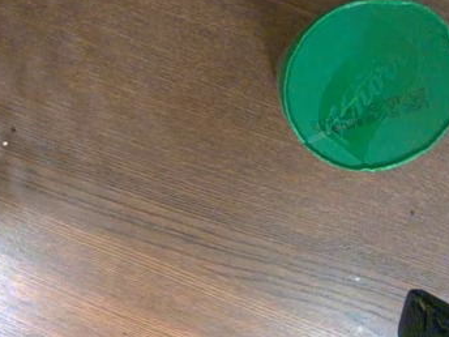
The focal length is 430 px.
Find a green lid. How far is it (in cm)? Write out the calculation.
Position in the image: (375, 85)
Edge pixels: (336, 8), (411, 158)
Size in pixels = √((411 − 336)² + (158 − 8)²) = 168 px
Real size ≈ 6.3 cm
Distance = focal length × real size / size in pixels = 430 × 6.3 / 168 = 16.1 cm
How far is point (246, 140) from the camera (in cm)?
25.7
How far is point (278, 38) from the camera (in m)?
0.24
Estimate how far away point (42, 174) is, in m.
0.29
